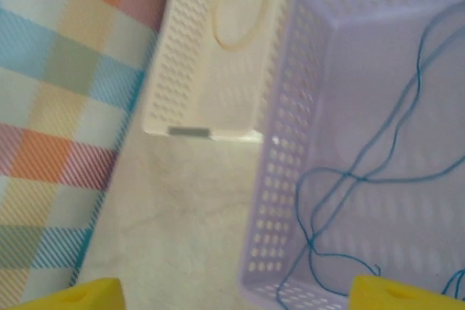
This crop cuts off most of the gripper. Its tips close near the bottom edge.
Project the fingertip-to-lilac basket located at (359, 18) vector onto the approach axis: how long is it? Tell me briefly. -> Still 14.6 inches.
Up or down, in the image from the gripper's camera, to point the fingers at the lilac basket located at (359, 18)? Tell me briefly. -> Up.
Figure out whether the lilac basket located at (359, 18) lies left or right of the hand. Tell me briefly. -> Going by the photo, right.
